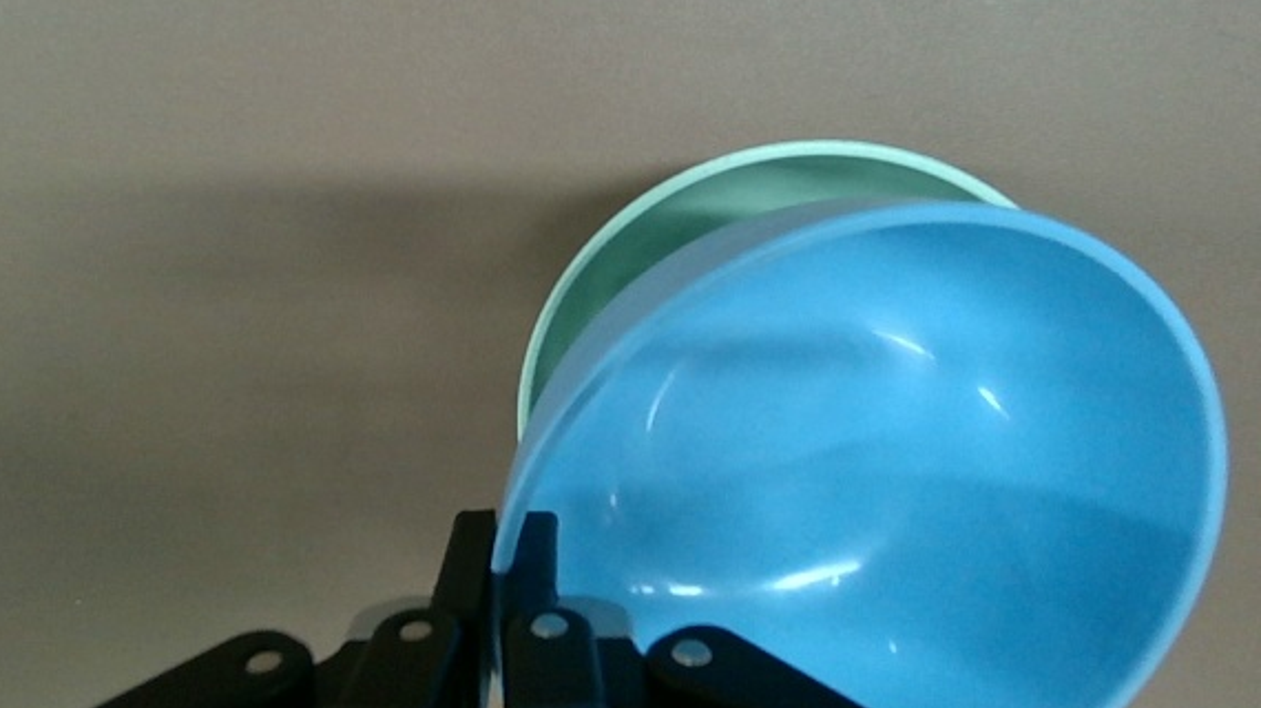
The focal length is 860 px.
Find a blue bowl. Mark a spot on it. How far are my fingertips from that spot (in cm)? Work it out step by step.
Where the fingertips would meet: at (506, 561), depth: about 16.4 cm
Blue bowl: at (894, 443), depth: about 17.2 cm
Forward = object depth - fingertip depth = 17.2 - 16.4 = 0.8 cm
Right of the fingertips: about 7.8 cm
Down from the fingertips: about -2.1 cm
Distance = sqrt(forward^2 + right^2 + down^2) = sqrt(0.8^2 + 7.8^2 + (-2.1)^2) = 8.1 cm
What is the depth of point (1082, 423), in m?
0.151
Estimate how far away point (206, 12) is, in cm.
23.9
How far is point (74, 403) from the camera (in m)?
0.271
